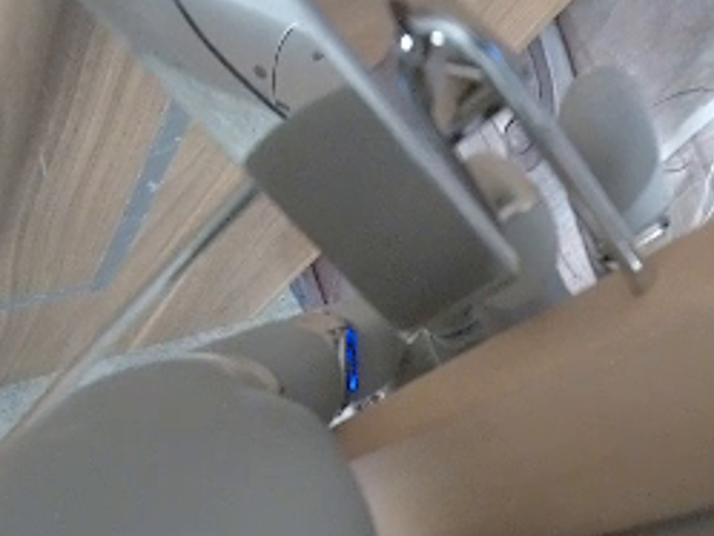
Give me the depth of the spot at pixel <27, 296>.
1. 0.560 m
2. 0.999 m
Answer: 1
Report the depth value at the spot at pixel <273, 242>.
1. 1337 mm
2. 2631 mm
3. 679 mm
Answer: 3
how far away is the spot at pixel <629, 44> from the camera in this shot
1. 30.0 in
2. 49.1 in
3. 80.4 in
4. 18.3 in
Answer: 4
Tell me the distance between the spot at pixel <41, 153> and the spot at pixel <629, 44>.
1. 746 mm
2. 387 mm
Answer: 2
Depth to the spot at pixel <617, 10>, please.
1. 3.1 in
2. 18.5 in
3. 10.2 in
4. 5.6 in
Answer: 2
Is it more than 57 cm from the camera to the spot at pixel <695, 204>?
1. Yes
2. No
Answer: 2
